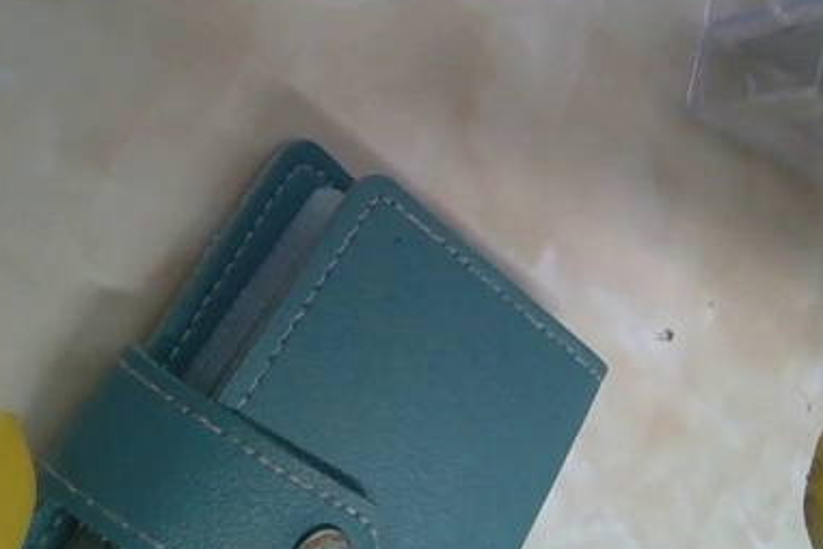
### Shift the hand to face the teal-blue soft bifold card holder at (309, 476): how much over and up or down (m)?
left 0.016 / down 0.023

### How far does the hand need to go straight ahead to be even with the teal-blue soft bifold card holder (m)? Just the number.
0.019

